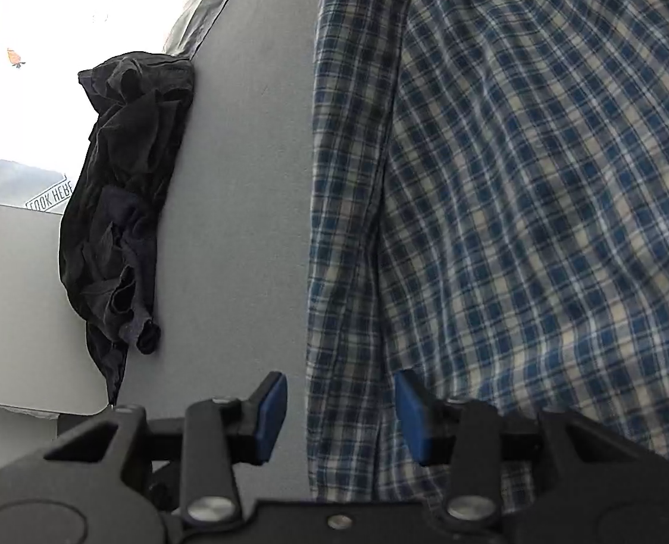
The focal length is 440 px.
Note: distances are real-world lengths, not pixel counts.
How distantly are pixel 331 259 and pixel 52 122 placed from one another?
2.638ft

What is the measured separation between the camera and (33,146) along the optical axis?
28.12 inches

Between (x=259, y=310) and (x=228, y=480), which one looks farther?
(x=259, y=310)

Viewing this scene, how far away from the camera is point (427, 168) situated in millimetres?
171

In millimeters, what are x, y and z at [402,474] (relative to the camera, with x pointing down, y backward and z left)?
(70, -140, -23)

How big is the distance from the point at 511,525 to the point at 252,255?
26.0 cm

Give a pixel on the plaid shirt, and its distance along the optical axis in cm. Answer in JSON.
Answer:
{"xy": [574, 168], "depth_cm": 12.0}

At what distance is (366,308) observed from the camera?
6.90 inches

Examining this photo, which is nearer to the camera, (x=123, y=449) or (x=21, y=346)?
(x=123, y=449)

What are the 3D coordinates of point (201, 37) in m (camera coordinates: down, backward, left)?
(-0.370, -0.611, 0.213)

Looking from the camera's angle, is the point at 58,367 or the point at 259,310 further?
the point at 58,367

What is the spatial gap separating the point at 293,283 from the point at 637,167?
18.3 centimetres

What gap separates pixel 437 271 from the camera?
6.50 inches

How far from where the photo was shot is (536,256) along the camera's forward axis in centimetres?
12.8

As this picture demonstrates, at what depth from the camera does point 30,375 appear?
609 mm

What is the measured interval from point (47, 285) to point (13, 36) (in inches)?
17.74

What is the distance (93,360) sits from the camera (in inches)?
26.49

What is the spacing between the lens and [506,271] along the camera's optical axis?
0.138m
